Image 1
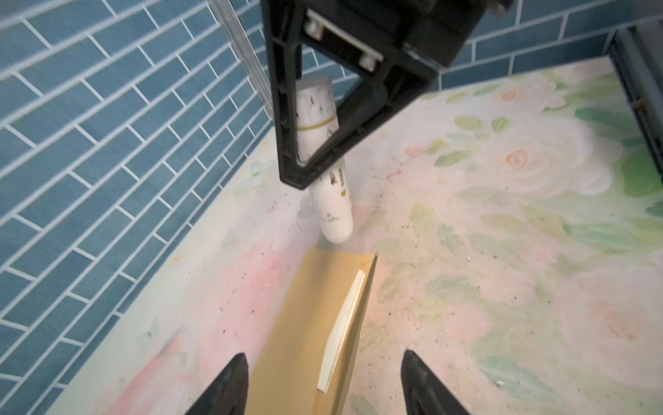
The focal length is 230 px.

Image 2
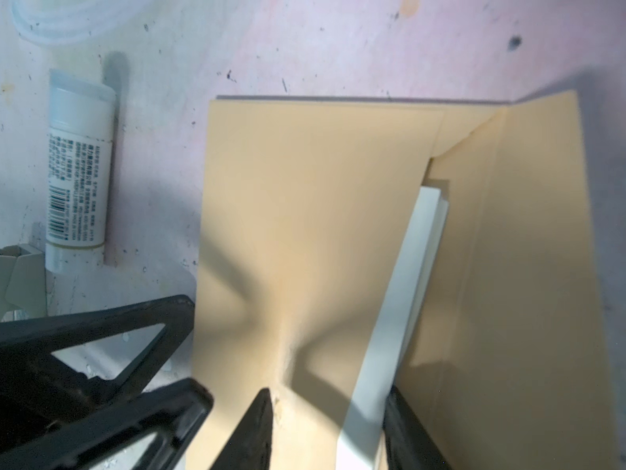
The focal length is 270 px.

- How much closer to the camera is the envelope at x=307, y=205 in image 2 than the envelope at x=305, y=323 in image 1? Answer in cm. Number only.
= 19
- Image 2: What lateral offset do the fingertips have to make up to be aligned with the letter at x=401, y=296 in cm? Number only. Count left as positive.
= -3
